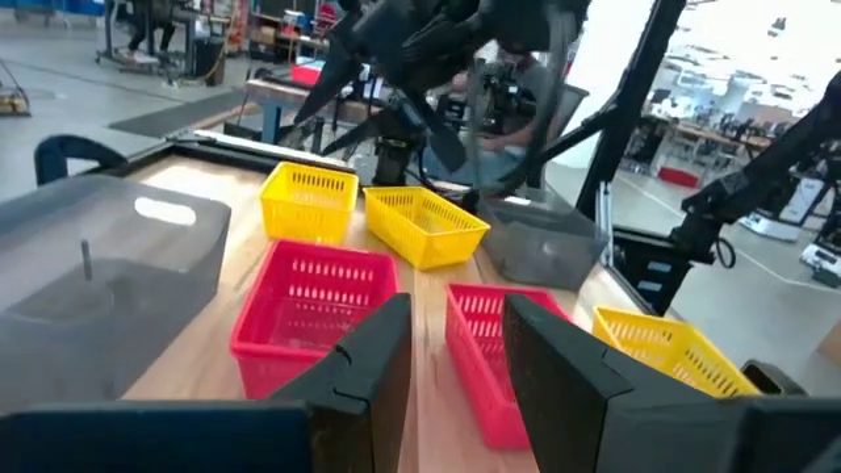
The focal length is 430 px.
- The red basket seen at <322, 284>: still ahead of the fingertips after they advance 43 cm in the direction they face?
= no
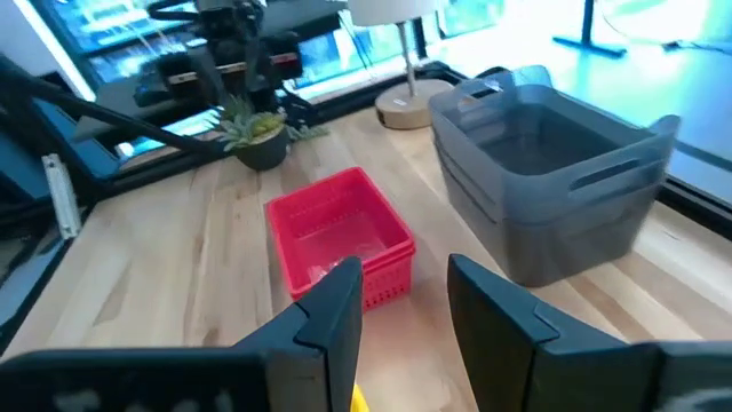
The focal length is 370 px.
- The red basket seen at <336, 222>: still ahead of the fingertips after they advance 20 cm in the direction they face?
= yes
